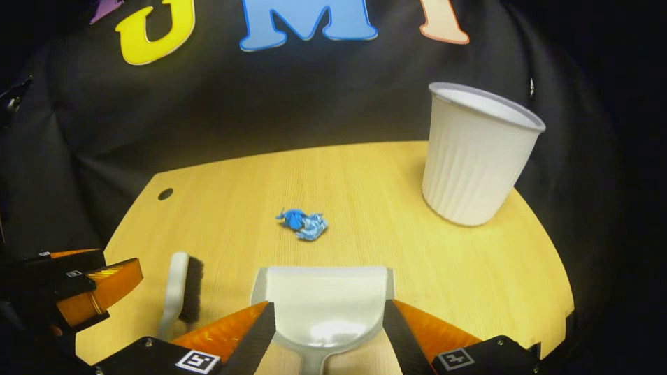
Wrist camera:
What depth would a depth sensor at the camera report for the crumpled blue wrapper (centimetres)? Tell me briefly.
32.3 cm, roughly.

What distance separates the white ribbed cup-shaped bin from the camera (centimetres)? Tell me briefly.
24.4 cm.

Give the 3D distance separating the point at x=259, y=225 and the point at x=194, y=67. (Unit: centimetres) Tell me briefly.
approx 42.2 cm

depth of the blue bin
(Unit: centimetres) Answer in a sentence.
I'd need a view that shows the blue bin, and this one doesn't.

